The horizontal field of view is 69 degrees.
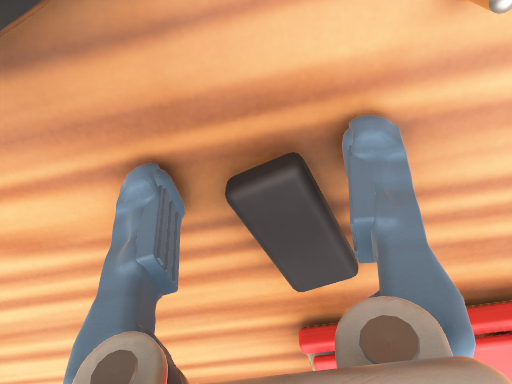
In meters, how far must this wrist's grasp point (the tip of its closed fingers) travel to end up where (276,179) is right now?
0.011

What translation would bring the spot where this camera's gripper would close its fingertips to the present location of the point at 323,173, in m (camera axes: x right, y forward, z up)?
(0.022, 0.003, -0.001)

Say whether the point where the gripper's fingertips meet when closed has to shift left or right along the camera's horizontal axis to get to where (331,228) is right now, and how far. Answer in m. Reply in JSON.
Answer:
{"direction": "right", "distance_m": 0.025}

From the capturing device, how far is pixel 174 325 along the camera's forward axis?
188 millimetres

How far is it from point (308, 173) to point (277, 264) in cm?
4.1

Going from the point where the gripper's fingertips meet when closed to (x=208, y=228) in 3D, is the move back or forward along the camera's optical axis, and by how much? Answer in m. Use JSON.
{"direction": "forward", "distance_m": 0.021}

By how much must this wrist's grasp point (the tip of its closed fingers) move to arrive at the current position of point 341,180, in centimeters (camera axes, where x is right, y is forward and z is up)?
(2.9, 0.5, -0.3)

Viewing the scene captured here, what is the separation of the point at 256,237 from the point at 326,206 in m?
0.026

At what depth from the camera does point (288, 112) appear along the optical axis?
112 millimetres

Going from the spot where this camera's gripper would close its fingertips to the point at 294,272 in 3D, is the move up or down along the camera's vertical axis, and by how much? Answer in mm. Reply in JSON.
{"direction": "down", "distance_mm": 37}

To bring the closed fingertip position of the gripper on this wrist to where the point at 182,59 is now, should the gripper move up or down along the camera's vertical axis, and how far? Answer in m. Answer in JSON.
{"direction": "up", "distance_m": 0.029}

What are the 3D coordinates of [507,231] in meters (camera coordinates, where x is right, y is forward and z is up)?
(0.096, 0.143, -0.015)

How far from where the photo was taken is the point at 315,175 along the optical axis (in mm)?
127

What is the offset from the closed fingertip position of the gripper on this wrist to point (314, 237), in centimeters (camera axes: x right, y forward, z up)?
(1.9, 0.6, -2.3)

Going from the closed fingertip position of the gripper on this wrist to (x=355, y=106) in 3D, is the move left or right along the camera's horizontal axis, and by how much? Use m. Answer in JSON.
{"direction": "right", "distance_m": 0.029}

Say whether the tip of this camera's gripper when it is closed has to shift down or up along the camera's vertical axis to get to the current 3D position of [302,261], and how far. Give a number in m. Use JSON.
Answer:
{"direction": "down", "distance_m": 0.032}

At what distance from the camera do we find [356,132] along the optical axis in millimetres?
104

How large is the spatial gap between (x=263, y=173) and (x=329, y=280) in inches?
2.16

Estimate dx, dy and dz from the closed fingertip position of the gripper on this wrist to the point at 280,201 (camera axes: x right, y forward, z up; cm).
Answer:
(0.7, -0.4, -1.0)

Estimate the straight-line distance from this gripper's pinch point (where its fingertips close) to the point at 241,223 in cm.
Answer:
2.7
